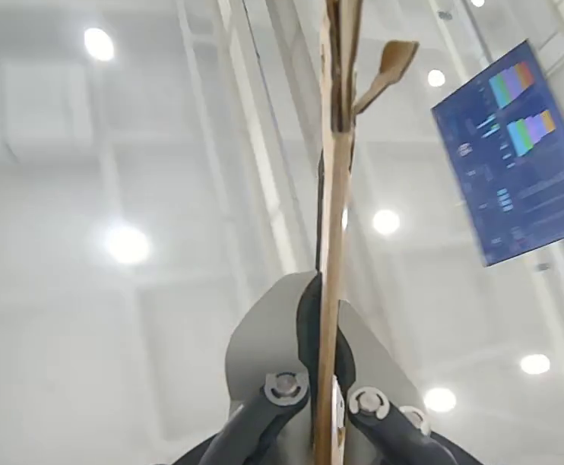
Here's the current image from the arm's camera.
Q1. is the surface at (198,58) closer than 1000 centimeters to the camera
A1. Yes.

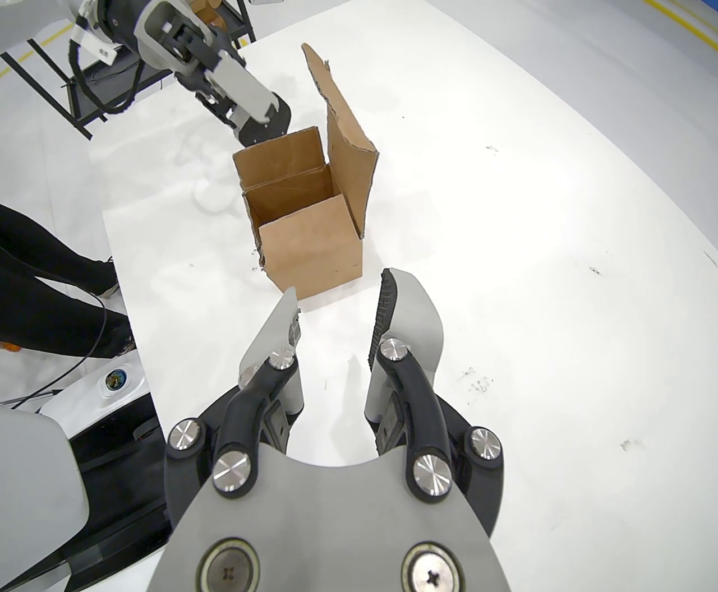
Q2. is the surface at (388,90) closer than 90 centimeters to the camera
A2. Yes.

